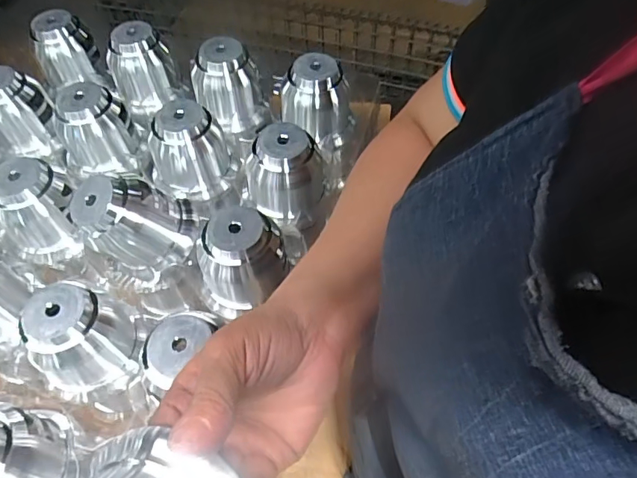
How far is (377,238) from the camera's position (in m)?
0.304

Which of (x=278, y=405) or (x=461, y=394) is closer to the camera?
(x=461, y=394)

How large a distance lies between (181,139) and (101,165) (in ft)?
0.420

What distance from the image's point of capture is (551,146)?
0.595 feet

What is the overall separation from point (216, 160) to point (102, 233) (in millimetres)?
150

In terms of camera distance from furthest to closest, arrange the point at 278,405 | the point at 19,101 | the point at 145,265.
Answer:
1. the point at 19,101
2. the point at 145,265
3. the point at 278,405

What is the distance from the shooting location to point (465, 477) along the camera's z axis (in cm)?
19.1

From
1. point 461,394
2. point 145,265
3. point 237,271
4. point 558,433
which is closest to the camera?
point 558,433

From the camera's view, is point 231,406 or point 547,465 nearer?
point 547,465

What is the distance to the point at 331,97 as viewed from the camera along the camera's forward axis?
0.529m

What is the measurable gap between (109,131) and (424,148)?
13.78 inches

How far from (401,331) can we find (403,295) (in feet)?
0.056

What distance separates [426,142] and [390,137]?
0.100 ft

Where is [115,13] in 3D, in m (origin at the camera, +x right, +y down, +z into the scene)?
(-0.809, -0.899, 1.946)

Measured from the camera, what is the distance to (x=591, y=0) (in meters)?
0.200

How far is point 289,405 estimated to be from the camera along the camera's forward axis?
0.810 ft

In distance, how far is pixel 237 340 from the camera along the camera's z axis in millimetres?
231

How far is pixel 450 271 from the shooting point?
0.214 metres

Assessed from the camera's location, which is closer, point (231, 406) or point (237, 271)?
point (231, 406)

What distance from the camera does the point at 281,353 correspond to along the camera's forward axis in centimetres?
24.0

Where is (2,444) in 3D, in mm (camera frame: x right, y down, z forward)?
(-213, 138, 328)

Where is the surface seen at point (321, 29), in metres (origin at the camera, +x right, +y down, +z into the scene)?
(0.008, -0.647, 1.526)

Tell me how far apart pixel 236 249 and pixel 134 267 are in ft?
0.405
